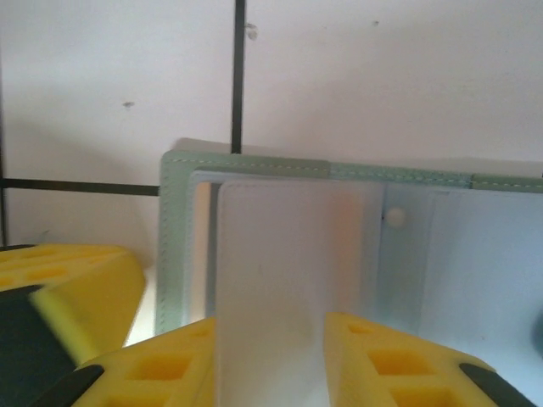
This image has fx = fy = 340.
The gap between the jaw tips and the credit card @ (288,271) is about 2.3 cm.
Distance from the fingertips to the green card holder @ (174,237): 5.3 cm.
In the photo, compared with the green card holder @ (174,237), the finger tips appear lower.
